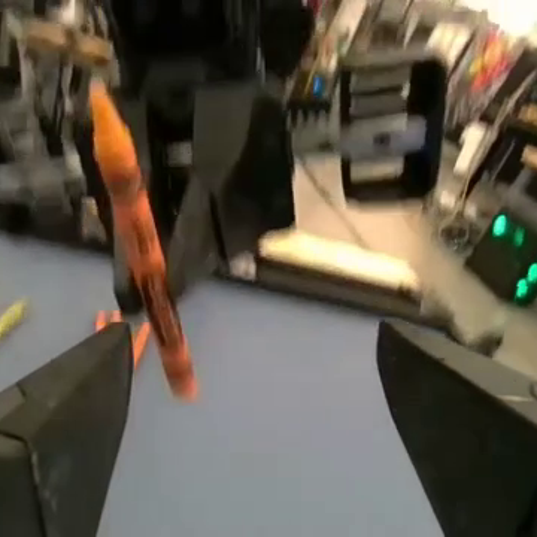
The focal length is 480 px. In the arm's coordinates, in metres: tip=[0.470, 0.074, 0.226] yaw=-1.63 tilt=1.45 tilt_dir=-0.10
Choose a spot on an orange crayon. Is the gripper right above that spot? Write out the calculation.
Orange crayon: at (114, 151)
Going straight down, the gripper lands: below the image
Error right in the image ≈ -0.040 m
Error up in the image ≈ 0.013 m
Image right, in the arm's axes = (cos(yaw), sin(yaw)) = (cos(-1.63), sin(-1.63)) = (-0.059, -0.998)
Image up, in the arm's axes = (-sin(yaw), cos(yaw)) = (0.998, -0.059)
Move = error right × image right + error up × image up = -0.040 × (-0.059, -0.998) + 0.013 × (0.998, -0.059) = (0.015, 0.039) m
Goal = tip + move = (0.470, 0.074) + (0.015, 0.039) = (0.485, 0.113) m
Length of the move = √(0.015² + 0.039²) = 0.042 m
Lined up (within 0.02 m)? 0.042 ≥ 0.02, so no
